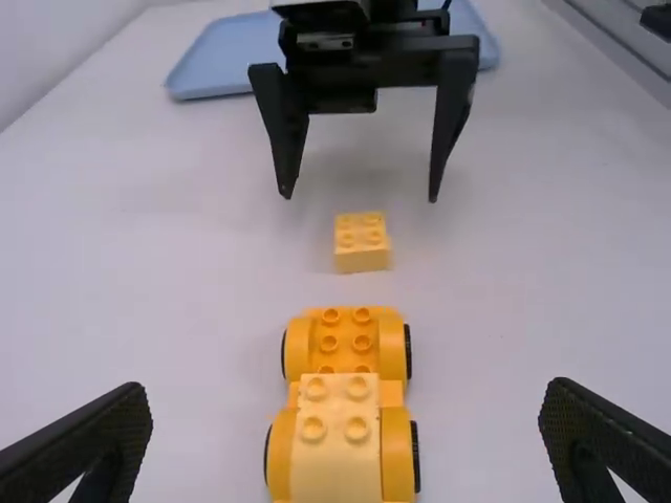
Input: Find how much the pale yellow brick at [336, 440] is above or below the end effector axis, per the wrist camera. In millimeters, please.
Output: down 54 mm
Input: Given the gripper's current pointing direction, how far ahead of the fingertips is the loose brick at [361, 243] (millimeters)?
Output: 156 mm
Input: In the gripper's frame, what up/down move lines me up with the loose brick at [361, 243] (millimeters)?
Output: down 30 mm
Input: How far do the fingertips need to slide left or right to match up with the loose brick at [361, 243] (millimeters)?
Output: right 10 mm
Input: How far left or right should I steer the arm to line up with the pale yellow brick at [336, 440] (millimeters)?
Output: left 4 mm
